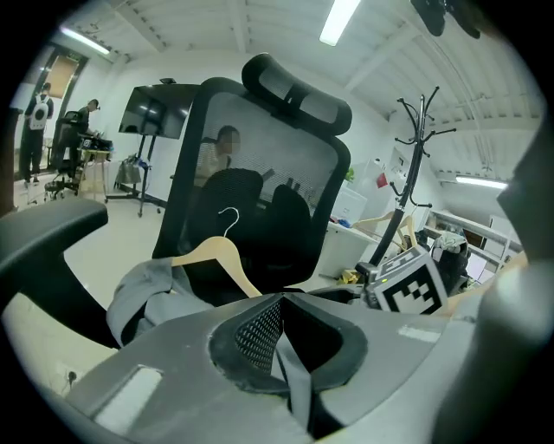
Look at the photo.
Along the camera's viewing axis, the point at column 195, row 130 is 22 centimetres out.
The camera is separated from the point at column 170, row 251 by 25 centimetres.
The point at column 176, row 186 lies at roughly 23 centimetres from the camera.
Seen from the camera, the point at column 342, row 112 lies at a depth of 31 centimetres.
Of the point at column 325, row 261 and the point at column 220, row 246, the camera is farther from the point at column 325, row 261.
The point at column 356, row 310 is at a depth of 7 centimetres.
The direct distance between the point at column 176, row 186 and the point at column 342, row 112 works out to 50 centimetres.
